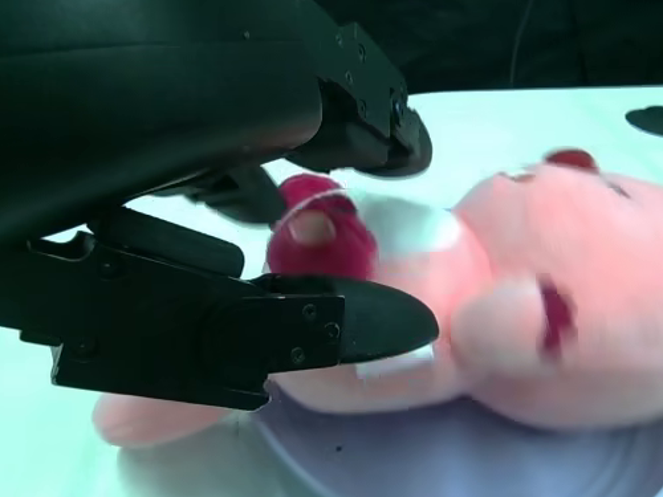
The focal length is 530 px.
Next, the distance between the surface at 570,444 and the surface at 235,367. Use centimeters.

18.9 cm

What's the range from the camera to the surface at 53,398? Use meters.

0.245 m

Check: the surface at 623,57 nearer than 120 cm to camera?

yes

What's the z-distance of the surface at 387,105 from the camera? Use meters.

0.132 m

